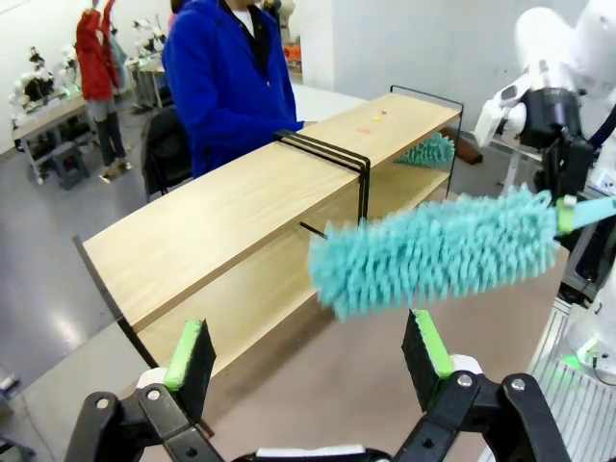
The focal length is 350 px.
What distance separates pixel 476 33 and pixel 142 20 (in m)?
3.951

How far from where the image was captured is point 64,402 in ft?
1.859

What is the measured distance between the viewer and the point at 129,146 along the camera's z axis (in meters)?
3.330

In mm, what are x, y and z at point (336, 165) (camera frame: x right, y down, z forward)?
(46, -115, 558)

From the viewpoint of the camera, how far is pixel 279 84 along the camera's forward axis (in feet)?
2.900

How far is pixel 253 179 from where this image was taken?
1.757 feet

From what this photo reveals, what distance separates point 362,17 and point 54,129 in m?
3.265

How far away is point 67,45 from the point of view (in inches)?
120.72

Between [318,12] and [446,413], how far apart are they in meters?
2.209

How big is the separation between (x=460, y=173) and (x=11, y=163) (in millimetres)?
5757

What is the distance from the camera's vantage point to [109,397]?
8.7 centimetres

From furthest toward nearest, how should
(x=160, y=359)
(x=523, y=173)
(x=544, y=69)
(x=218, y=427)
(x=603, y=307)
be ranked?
(x=523, y=173) → (x=603, y=307) → (x=218, y=427) → (x=160, y=359) → (x=544, y=69)

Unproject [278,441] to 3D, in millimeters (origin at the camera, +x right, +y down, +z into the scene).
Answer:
(-51, 358, 536)

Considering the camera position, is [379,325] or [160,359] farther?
[379,325]

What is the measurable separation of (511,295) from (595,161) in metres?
1.633

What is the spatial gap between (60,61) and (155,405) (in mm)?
4754

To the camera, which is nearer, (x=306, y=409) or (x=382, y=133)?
(x=306, y=409)

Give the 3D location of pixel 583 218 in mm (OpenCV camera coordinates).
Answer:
(331, -21, 326)

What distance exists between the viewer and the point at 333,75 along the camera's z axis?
201.2 cm

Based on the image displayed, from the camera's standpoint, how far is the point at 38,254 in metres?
2.175

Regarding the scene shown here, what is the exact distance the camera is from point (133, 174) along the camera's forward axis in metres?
2.967

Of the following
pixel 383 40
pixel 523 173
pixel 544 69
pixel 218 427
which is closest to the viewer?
pixel 544 69

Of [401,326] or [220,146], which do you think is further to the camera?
[220,146]
